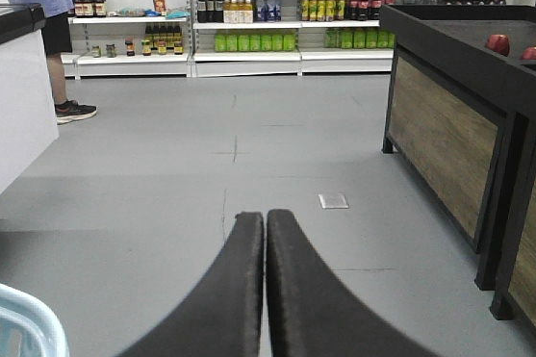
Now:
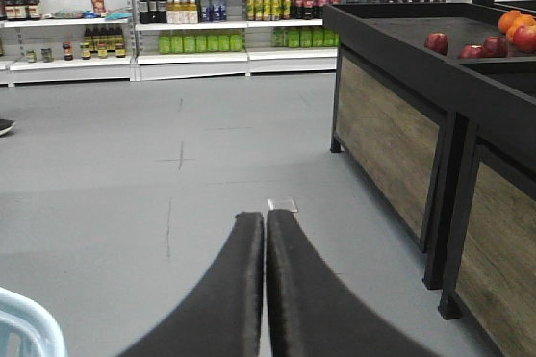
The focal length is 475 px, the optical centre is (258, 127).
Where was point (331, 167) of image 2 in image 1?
[383, 167]
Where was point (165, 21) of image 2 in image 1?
[222, 20]
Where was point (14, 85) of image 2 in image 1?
[80, 78]
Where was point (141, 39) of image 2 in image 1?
[198, 38]
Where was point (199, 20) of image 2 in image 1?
[254, 20]
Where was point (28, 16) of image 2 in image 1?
[95, 14]
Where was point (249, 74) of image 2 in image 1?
[301, 74]
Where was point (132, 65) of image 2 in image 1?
[189, 62]
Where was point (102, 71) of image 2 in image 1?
[161, 67]
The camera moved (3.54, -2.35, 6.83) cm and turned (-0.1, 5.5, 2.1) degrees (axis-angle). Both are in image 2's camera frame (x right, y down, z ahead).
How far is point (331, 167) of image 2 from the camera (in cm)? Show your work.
Match in image 1: (383, 167)
Lens distortion: small
With the camera's turn undone = (383, 167) rotated by (0.1, -5.5, -2.1) degrees = (337, 162)
Parallax in x = 337 − 331 = 6 px, too small to triangulate
Depth ≈ 237.6 cm
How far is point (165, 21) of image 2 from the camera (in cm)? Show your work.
Match in image 1: (222, 20)
Lens distortion: small
With the camera's turn undone = (222, 20) rotated by (0.1, -5.5, -2.1) degrees = (172, 20)
Parallax in x = 172 − 165 = 7 px, too small to triangulate
Depth ≈ 395.1 cm
